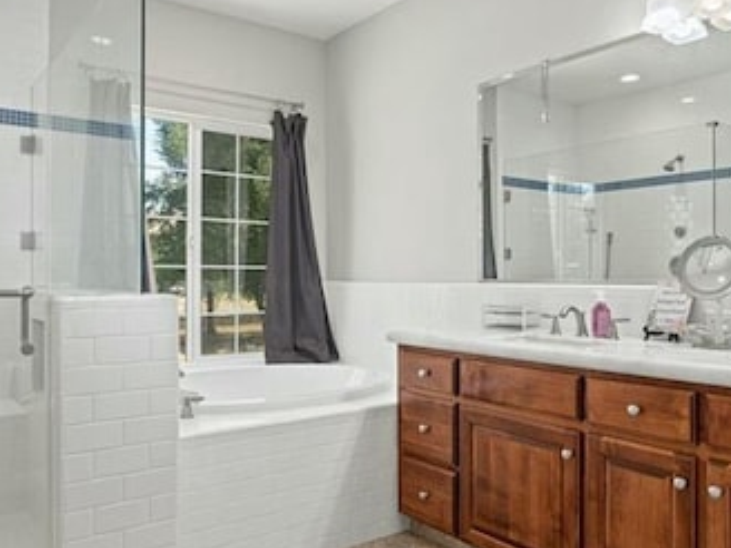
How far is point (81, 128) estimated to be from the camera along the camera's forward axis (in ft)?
7.30

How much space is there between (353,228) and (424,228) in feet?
1.98

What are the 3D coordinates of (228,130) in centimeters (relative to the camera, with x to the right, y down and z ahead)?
(-79, -82, 384)

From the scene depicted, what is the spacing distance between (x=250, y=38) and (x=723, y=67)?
97.0 inches

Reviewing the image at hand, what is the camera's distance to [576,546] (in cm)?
212

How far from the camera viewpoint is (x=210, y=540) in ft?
7.60

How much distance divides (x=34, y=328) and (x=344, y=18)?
105 inches

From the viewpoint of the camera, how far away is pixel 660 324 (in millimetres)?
2411

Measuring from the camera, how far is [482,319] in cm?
311

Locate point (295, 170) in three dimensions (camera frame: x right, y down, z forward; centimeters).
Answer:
(-41, -60, 393)

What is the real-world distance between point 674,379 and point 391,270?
6.53 feet

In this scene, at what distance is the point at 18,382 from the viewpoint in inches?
73.5

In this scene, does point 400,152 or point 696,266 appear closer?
point 696,266

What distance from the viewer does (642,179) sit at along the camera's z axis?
262 cm

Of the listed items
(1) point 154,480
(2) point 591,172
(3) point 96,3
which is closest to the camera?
(1) point 154,480

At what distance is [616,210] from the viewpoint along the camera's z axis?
2697 millimetres

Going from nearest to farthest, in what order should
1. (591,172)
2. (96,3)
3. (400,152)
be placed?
(96,3) < (591,172) < (400,152)

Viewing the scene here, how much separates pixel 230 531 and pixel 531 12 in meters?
2.43

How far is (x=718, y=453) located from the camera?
1.78 meters

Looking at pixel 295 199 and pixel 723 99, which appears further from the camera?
pixel 295 199

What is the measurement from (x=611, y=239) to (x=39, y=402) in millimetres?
2112

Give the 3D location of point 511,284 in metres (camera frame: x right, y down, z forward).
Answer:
(0.64, 0.04, 3.03)
